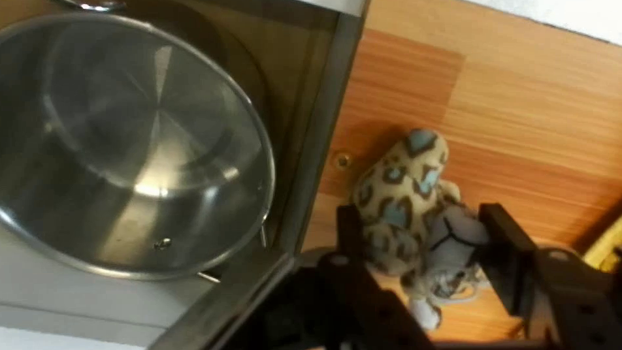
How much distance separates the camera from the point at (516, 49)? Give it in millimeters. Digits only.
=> 154
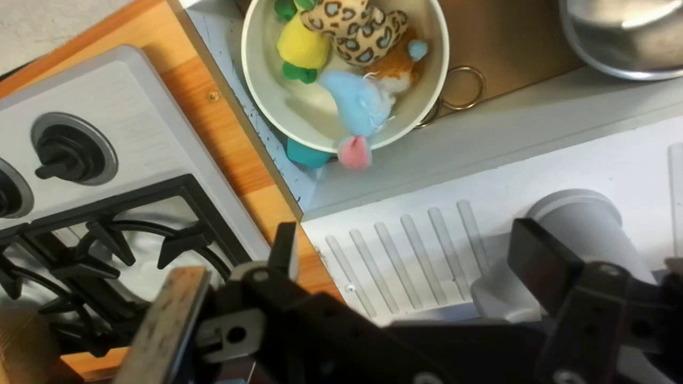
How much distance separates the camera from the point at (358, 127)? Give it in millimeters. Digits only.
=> 258
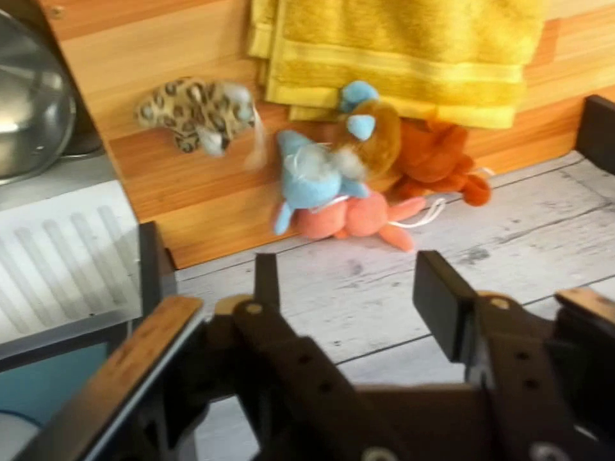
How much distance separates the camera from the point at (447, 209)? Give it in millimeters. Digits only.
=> 356
